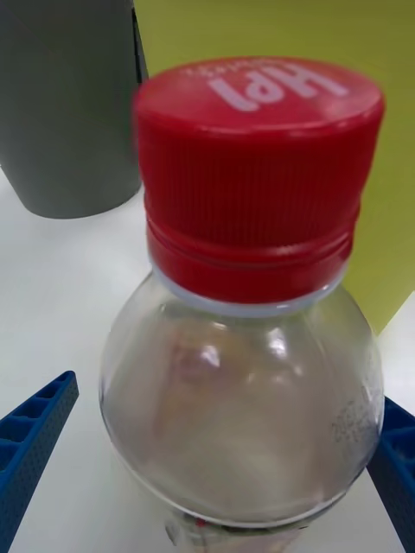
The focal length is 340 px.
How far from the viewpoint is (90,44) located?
0.940 ft

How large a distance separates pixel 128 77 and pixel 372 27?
0.31 meters

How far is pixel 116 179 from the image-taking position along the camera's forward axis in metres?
0.39

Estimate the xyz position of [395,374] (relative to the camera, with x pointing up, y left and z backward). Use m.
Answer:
(-0.068, -0.136, -0.239)

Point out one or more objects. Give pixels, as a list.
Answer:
- bottle (243, 388)

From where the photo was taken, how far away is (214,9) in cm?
10.1

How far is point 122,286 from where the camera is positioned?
1.042 ft

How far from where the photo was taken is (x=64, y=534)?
0.18 m

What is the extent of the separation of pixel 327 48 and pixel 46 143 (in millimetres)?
309

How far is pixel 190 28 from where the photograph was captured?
0.11m

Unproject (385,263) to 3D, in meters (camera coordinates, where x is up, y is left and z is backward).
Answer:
(0.007, -0.086, -0.161)

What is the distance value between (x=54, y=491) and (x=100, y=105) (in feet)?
1.05

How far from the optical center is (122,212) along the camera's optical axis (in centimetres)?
40.4

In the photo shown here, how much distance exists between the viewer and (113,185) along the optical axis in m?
0.39

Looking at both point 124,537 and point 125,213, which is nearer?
point 124,537

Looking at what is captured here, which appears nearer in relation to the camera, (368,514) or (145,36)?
(145,36)

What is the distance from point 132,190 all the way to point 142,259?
0.12 metres

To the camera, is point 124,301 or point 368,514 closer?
point 368,514
